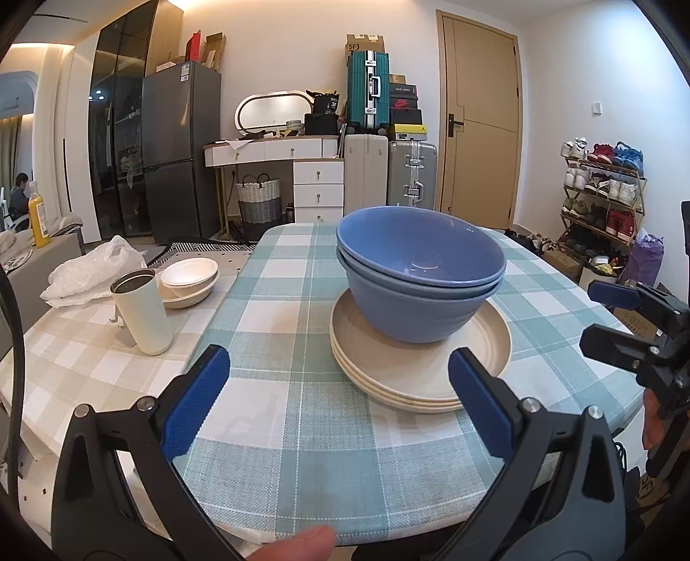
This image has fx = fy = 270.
estimated depth of the white tumbler at (142, 310):
37cm.
estimated depth of the teal checked tablecloth at (302, 431):
22cm.
estimated depth of the point at (399, 419):
24cm.
estimated depth of the point at (535, 215):
249cm.
estimated depth of the point at (546, 224):
229cm.
estimated depth of the point at (129, 306):
35cm.
